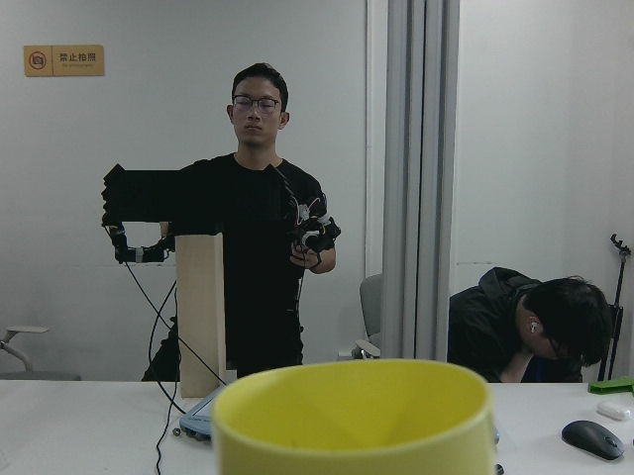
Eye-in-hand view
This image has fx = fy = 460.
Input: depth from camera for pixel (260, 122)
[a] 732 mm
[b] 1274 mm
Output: [b]
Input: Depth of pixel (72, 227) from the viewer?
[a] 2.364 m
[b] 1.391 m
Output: [a]
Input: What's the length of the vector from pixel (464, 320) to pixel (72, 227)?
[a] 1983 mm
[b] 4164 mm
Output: [a]
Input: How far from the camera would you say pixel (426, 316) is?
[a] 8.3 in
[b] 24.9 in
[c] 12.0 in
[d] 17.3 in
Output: [d]
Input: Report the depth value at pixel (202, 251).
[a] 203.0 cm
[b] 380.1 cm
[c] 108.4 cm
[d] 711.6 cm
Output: [c]
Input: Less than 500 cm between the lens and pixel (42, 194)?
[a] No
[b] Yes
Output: [b]
